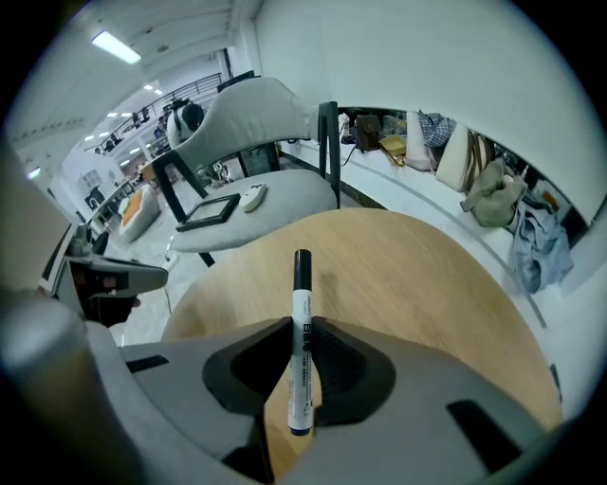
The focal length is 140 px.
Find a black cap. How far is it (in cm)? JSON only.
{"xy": [302, 281], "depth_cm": 11.8}
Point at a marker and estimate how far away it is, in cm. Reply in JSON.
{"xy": [300, 371], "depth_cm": 9.0}
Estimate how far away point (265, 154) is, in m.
1.24
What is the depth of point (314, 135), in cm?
38.1
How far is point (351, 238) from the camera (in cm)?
20.8
